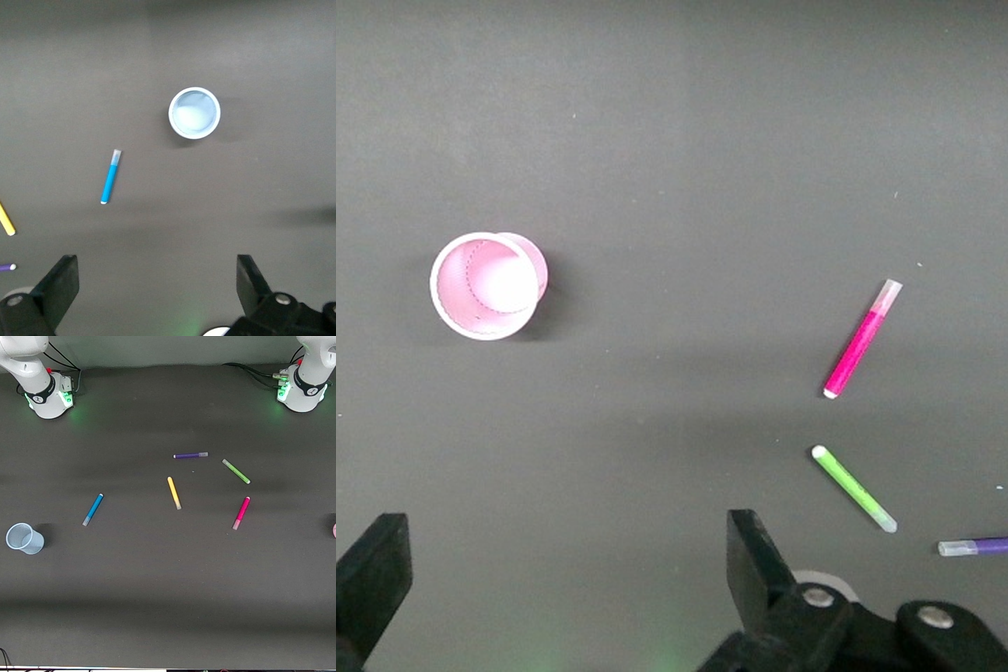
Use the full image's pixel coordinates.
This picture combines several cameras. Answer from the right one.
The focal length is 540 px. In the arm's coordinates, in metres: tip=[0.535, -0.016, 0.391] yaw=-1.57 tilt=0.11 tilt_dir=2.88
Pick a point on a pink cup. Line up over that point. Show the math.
Pink cup: at (487, 286)
Where the gripper would land: (606, 326)
Gap right in the picture ~ -0.118 m
Gap up in the picture ~ 0.043 m
Picture right, in the arm's axes = (cos(yaw), sin(yaw)) = (cos(-1.57), sin(-1.57)) = (0.001, -1.000)
Picture up, in the arm's axes = (-sin(yaw), cos(yaw)) = (1.000, 0.001)
Move = gap right * picture right + gap up * picture up = -0.118 * (0.001, -1.000) + 0.043 * (1.000, 0.001) = (0.043, 0.118) m
New position = tip + move = (0.535, -0.016) + (0.043, 0.118) = (0.578, 0.102) m
Length of the move = sqrt(0.043**2 + 0.118**2) = 0.126 m
Lined up to begin with (within 0.02 m)? 0.126 >= 0.02, so no
